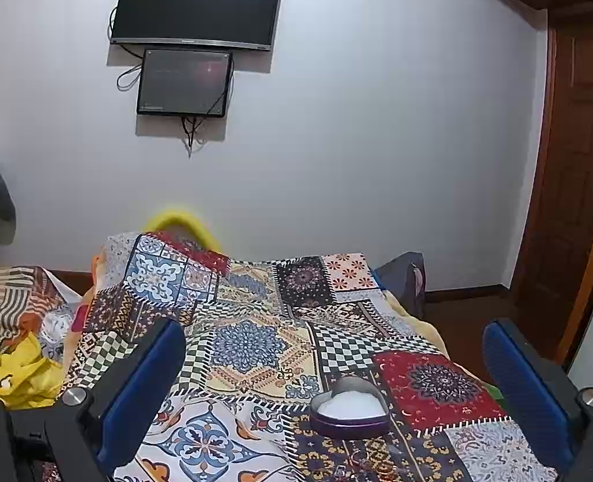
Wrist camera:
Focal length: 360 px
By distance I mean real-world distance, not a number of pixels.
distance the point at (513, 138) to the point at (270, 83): 1.5 meters
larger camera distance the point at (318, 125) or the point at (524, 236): the point at (524, 236)
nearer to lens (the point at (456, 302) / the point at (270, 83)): the point at (270, 83)
